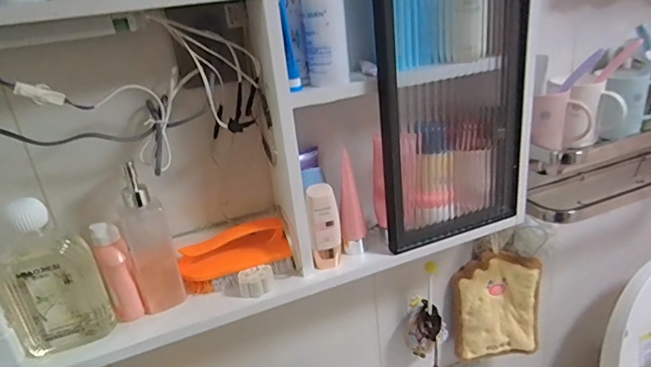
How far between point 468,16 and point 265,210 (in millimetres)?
351

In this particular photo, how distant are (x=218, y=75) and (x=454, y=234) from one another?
368mm

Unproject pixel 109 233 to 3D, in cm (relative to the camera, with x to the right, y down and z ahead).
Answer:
(-23.6, 5.5, 48.3)

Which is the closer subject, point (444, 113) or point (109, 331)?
point (109, 331)

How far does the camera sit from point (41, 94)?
0.397m

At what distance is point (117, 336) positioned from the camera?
50.1 cm

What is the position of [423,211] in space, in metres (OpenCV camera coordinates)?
(0.133, 0.038, 0.596)

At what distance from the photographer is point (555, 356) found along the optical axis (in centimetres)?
107.1

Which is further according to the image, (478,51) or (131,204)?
(478,51)

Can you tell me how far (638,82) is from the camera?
2.272 feet

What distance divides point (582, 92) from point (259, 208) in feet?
1.662

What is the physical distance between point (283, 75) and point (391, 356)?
56.8 centimetres

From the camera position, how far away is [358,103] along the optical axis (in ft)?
1.839

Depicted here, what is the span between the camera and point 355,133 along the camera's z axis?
590 millimetres

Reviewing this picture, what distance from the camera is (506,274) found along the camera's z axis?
75.9 cm

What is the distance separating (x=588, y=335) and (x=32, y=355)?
112.8 centimetres

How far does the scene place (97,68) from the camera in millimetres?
487

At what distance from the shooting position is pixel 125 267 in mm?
489

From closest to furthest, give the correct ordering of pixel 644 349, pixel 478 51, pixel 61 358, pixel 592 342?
1. pixel 61 358
2. pixel 478 51
3. pixel 644 349
4. pixel 592 342

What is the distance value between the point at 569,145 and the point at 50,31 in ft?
2.277

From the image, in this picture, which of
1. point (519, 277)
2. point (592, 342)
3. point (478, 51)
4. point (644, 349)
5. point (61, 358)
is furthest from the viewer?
point (592, 342)

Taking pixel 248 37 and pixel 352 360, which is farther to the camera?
pixel 352 360

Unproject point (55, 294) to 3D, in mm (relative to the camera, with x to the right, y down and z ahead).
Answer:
(-287, 118, 470)
